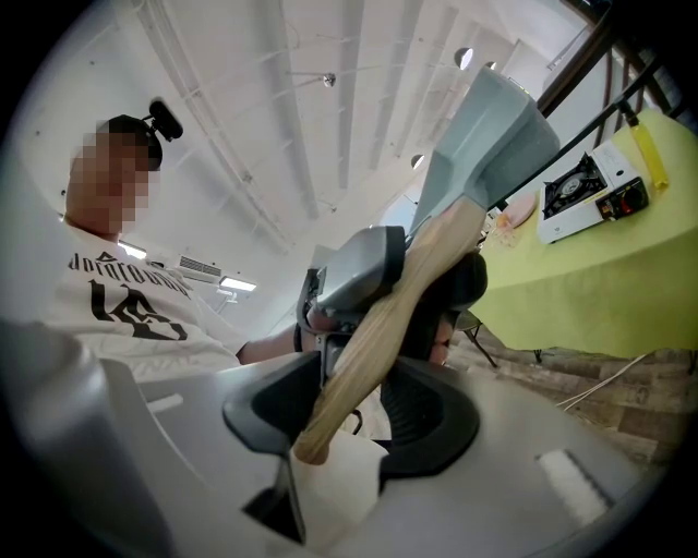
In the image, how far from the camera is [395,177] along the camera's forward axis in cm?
537.0

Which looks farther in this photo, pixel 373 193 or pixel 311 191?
pixel 373 193

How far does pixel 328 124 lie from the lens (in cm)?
273.6

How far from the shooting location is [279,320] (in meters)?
4.807

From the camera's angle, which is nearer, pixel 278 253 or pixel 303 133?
pixel 303 133

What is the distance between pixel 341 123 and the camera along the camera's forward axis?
9.830 feet

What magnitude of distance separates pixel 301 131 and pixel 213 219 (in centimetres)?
207.4

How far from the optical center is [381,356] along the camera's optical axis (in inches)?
3.23

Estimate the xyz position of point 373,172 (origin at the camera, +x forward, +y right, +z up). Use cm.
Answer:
(521.0, 71.6, 354.6)

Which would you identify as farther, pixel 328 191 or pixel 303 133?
pixel 328 191

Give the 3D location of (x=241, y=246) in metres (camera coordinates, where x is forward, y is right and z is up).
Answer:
(3.087, -2.358, 0.581)

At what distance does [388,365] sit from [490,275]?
684 millimetres

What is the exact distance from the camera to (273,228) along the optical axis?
334.8cm

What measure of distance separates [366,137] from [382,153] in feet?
3.160

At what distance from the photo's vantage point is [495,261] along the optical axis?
547mm

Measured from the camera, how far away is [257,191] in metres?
2.483

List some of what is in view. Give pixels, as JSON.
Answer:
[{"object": "handle", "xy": [382, 323]}]

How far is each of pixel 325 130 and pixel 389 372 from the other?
4152mm
